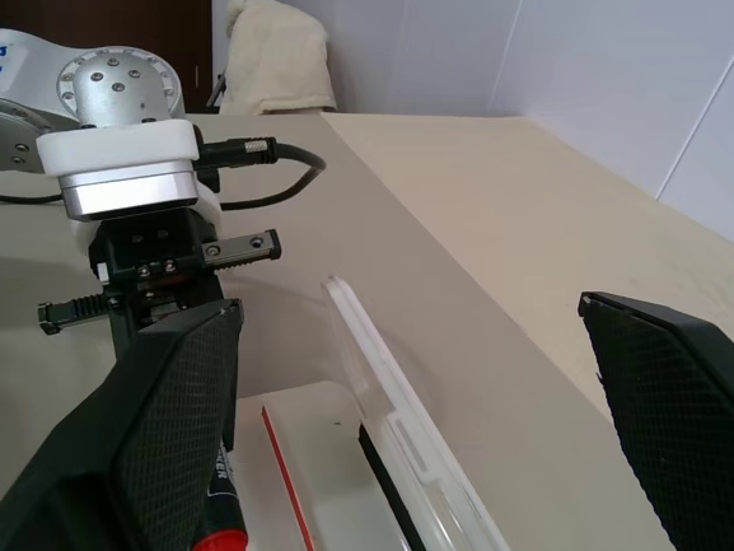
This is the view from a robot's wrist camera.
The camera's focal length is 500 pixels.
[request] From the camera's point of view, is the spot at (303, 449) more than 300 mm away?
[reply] nope
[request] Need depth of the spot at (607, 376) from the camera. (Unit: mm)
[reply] 92 mm
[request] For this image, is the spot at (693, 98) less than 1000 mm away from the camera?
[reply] yep
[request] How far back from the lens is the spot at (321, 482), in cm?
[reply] 23.7 cm
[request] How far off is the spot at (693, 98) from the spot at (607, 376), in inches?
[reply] 27.7 in
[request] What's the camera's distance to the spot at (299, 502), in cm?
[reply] 22.9 cm
